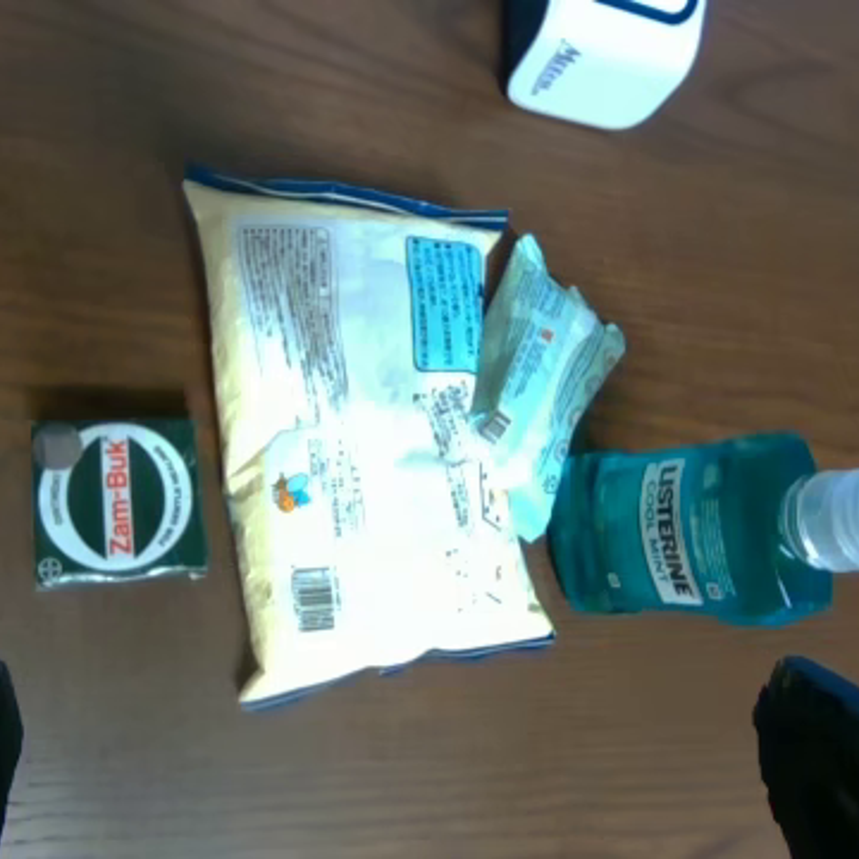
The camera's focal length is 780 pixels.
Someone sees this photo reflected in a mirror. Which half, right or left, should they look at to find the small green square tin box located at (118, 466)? Right.
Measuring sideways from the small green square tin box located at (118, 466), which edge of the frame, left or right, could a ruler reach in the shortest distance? Left.
